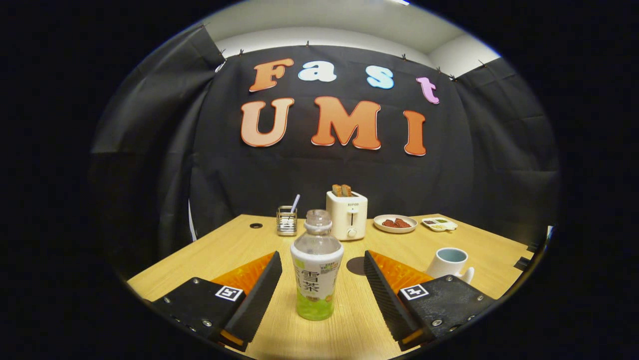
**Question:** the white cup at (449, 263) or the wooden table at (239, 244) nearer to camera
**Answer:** the white cup

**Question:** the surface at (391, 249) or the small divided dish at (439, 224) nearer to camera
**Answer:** the surface at (391, 249)

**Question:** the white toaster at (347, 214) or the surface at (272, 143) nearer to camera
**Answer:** the white toaster at (347, 214)

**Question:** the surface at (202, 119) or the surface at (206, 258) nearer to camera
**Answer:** the surface at (206, 258)

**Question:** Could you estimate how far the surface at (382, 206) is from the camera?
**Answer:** about 753 mm

